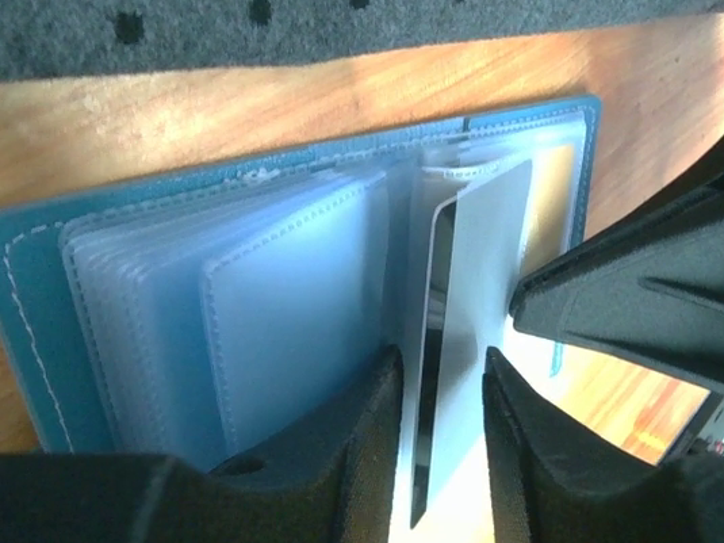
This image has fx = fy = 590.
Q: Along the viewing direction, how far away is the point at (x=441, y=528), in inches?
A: 8.2 in
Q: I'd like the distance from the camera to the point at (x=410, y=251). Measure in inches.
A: 5.4 in
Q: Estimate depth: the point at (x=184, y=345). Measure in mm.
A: 99 mm
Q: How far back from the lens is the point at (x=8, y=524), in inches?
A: 1.3 in
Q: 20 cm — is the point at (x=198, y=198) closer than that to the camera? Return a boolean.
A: True
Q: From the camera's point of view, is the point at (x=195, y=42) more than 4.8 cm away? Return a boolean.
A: True
